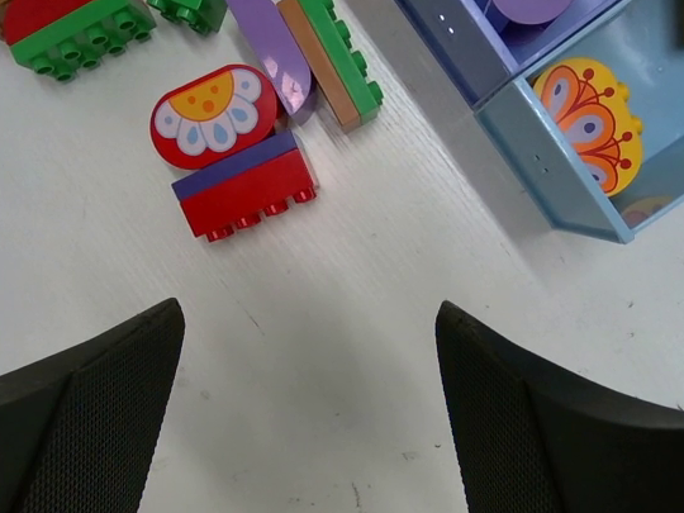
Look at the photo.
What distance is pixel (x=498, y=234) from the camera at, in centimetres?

Roughly 26.2 centimetres.

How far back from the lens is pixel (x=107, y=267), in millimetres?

Roughly 276 millimetres.

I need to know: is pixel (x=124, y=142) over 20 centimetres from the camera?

Yes.

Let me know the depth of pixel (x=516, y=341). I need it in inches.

Roughly 10.5 inches.

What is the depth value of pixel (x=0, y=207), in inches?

Roughly 10.8 inches.

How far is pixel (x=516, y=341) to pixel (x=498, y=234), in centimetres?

Roughly 5.8 centimetres.

